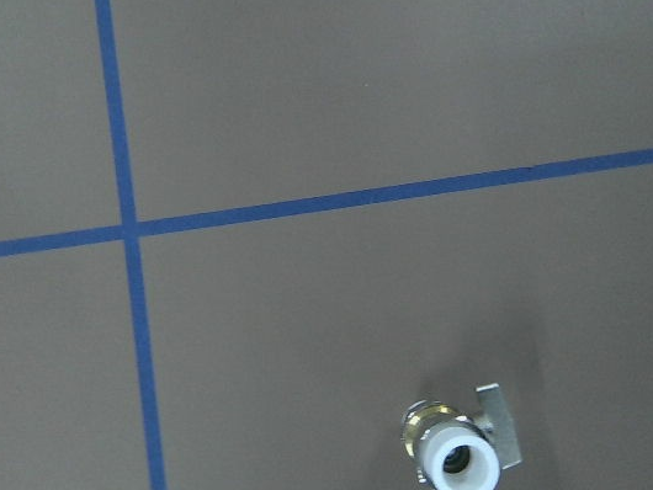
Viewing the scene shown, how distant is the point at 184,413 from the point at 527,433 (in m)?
0.225

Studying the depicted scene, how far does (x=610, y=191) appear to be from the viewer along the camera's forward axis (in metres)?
0.389

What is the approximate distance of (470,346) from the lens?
0.377 meters

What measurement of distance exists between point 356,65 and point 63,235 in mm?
224

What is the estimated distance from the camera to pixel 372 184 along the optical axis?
0.382m

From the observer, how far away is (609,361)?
14.93 inches

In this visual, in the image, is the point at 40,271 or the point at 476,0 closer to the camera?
the point at 40,271

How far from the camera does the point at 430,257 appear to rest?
1.247 ft

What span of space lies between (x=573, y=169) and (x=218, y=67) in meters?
0.247

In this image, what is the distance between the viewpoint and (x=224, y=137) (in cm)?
38.1

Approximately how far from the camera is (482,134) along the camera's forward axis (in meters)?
0.388

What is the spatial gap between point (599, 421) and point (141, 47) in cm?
39.2

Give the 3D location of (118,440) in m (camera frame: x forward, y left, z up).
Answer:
(0.363, 0.134, -0.126)

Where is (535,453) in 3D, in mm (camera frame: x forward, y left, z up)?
(372, -137, -137)

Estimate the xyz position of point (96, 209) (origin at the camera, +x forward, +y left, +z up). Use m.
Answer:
(0.373, 0.150, 0.023)

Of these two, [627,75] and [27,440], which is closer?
[27,440]

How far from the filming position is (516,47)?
0.394 m

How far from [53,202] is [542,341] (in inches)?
13.17

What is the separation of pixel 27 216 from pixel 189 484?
0.203m

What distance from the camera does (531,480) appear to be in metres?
0.371

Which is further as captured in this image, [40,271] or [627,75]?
[627,75]
